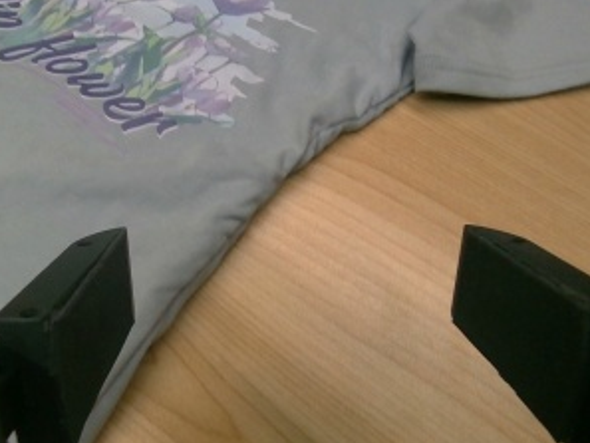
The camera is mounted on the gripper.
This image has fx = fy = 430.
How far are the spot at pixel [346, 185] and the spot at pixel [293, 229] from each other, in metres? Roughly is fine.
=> 0.03 m
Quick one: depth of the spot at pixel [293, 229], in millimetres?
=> 187 mm
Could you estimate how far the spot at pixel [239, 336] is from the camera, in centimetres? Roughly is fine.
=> 16 cm
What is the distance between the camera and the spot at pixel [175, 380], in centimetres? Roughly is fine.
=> 15 cm
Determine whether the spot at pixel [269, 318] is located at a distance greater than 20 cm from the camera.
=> No
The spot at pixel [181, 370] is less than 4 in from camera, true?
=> No
